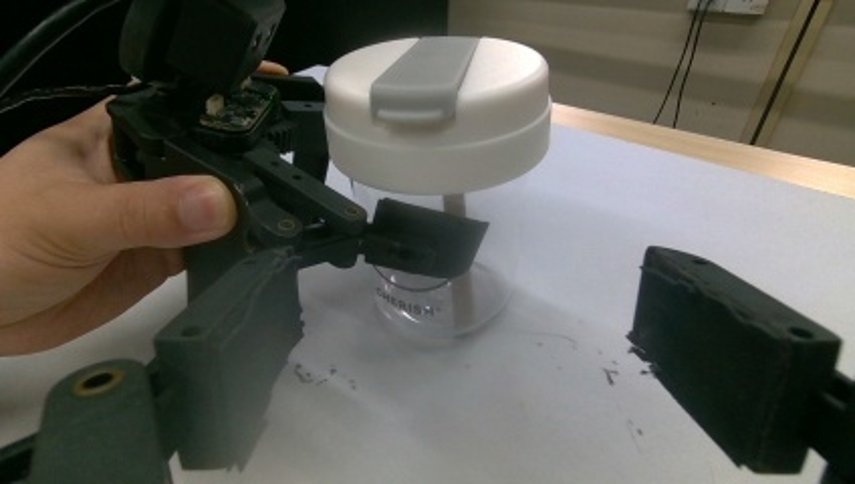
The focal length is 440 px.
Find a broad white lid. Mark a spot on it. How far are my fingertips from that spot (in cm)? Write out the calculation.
Where the fingertips would meet: pixel (461, 267), depth ≈ 11.2 cm
Broad white lid: pixel (426, 154), depth ≈ 13.0 cm
Ahead = object depth - fingertip depth = 13.0 - 11.2 = 1.8 cm
Right of the fingertips ≈ -0.9 cm
Down from the fingertips ≈ -3.2 cm
Total distance = sqrt(ahead^2 + right^2 + down^2) = sqrt(1.8^2 + (-0.9)^2 + (-3.2)^2) = 3.8 cm
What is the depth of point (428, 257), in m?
0.142
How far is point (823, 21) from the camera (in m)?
1.027
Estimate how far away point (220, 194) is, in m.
0.124
